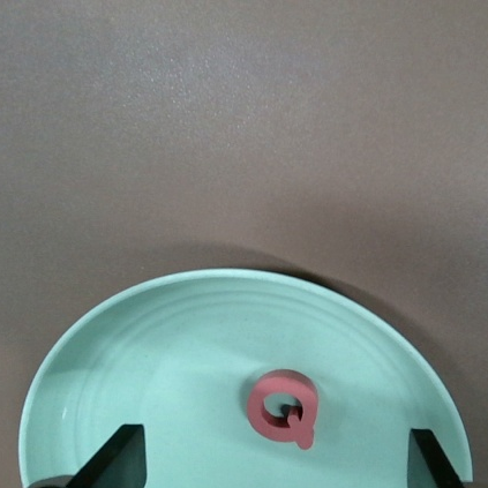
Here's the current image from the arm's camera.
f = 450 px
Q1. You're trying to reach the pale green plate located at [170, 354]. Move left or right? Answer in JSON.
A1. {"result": "left"}

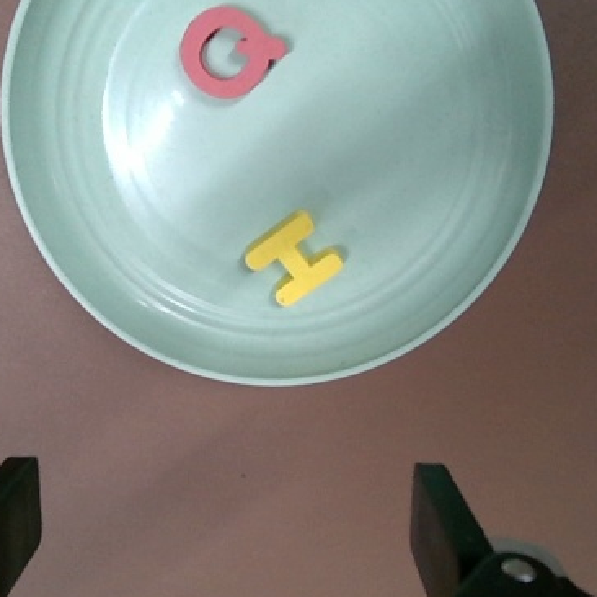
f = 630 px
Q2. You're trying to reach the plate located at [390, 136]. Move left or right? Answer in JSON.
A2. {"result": "right"}

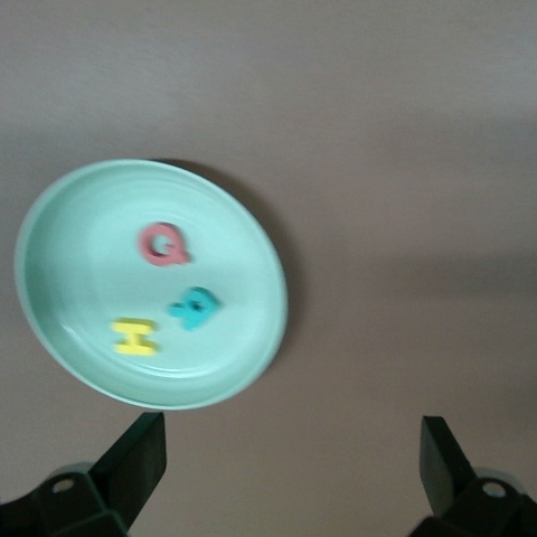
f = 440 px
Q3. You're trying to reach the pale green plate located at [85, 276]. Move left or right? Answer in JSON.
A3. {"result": "left"}

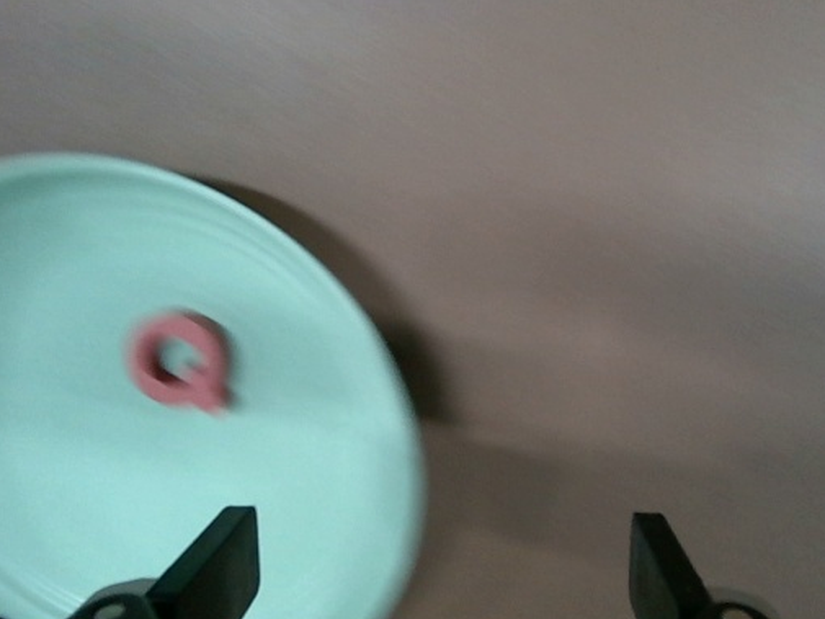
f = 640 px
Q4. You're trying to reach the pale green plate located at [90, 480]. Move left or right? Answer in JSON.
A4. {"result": "left"}

